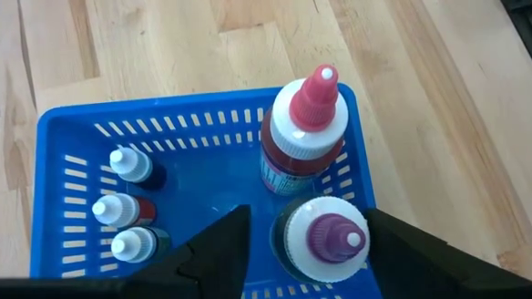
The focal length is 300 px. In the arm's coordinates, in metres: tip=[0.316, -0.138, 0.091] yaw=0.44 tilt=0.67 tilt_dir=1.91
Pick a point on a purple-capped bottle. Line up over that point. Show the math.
Purple-capped bottle: at (320, 235)
Spot straight below the gripper: (308, 218)
Offset right in the picture: about 0.000 m
Offset up in the picture: about -0.008 m
Picture right, in the arm's axes = (cos(yaw), sin(yaw)) = (cos(0.44), sin(0.44)) = (0.905, 0.426)
Picture up, in the arm's axes = (-sin(yaw), cos(yaw)) = (-0.426, 0.905)
Move = offset right * picture right + offset up * picture up = 0.000 * (0.905, 0.426) + (-0.008) * (-0.426, 0.905) = (0.003, -0.007) m
Goal = tip + move = (0.316, -0.138) + (0.003, -0.007) = (0.319, -0.145) m
Length of the move = sqrt(0.003^2 + (-0.007)^2) = 0.008 m
Lined up before moving (within 0.02 m)? 0.008 < 0.02, so yes
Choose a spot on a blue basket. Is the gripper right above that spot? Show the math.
Blue basket: at (197, 131)
Spot straight below the gripper: (308, 218)
Offset right in the picture: about -0.055 m
Offset up in the picture: about 0.056 m
Picture right, in the arm's axes = (cos(yaw), sin(yaw)) = (cos(0.44), sin(0.44)) = (0.905, 0.426)
Picture up, in the arm's axes = (-sin(yaw), cos(yaw)) = (-0.426, 0.905)
Move = offset right * picture right + offset up * picture up = -0.055 * (0.905, 0.426) + 0.056 * (-0.426, 0.905) = (-0.074, 0.027) m
Goal = tip + move = (0.316, -0.138) + (-0.074, 0.027) = (0.242, -0.111) m
Length of the move = sqrt((-0.074)^2 + 0.027^2) = 0.079 m
Lined up (within 0.02 m)? 0.079 >= 0.02, so no
